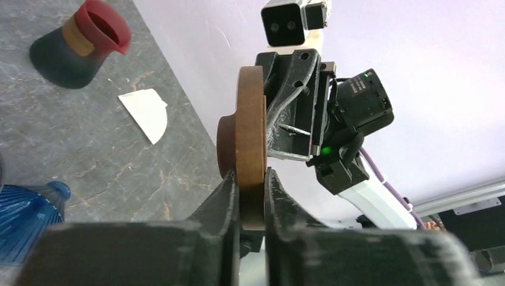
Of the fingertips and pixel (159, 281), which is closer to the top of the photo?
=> the fingertips
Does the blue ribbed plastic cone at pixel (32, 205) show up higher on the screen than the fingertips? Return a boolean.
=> false
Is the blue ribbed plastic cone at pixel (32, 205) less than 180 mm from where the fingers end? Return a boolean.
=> false
